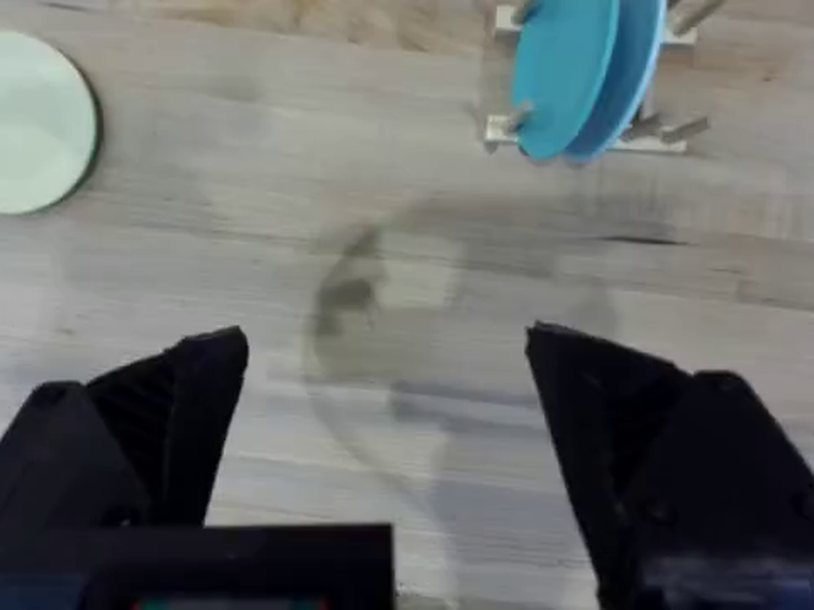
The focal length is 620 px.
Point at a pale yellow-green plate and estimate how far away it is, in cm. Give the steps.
Pixel: (7, 119)
Opposite edges: (6, 33), (6, 212)
Span in pixels = 212 - 33 = 179 px
Actual span ≈ 11.5 cm
Depth = focal length * actual span / span in pixels = 620 * 11.5 / 179 = 39.8 cm
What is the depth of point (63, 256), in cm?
41.1
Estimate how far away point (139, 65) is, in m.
0.40
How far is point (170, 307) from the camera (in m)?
0.41
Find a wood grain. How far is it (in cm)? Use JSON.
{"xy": [297, 209], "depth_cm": 41.0}
